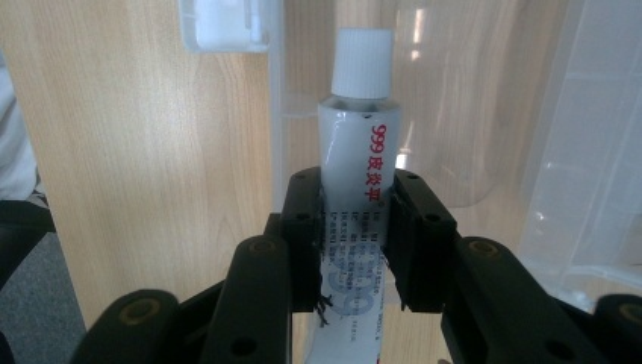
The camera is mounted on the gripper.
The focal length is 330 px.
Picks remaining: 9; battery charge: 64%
(1) Compare the depth of the spot at [467, 270] and the spot at [118, 210]; which is closer to the camera?
Solution: It looks like the spot at [467, 270] is nearer.
(2) How far away does the spot at [299, 56] sit from the point where this was shot? [inches]
Solution: Roughly 8.9 in.
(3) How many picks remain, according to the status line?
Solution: 9 picks
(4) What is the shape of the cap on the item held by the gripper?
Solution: Cylindrical
(5) Tell me how far into the scene the white ointment tube at [356, 152] sits, measured from the camera. [inches]
Solution: About 3.4 in from the camera.
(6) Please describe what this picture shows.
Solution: A black robotic gripper holds a white tube with red and dark printed text above a clear plastic container on a wood-grain surface.
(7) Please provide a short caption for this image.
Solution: Gripper holding a white capped tube
(8) How far is the spot at [433, 332] from the spot at [467, 270]? [inches]
Solution: I'd say 12.2 in.
